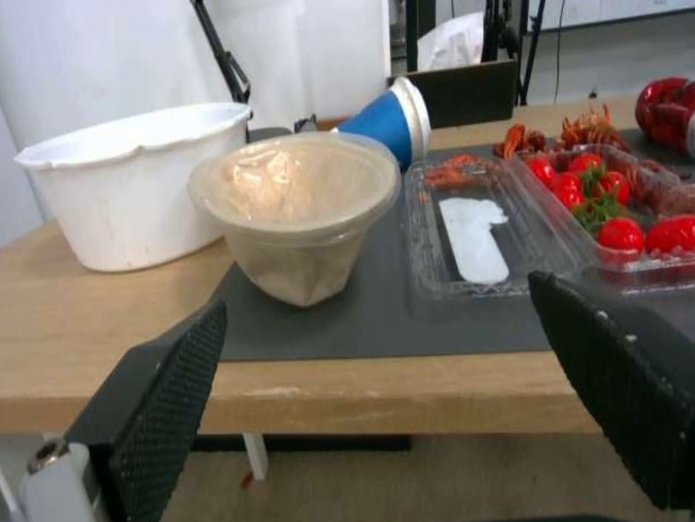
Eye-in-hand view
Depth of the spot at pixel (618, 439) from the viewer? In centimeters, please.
8.1
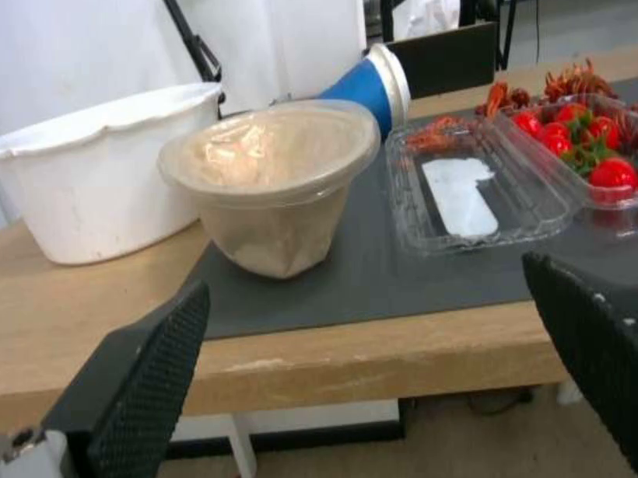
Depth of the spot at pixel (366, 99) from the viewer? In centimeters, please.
45.5
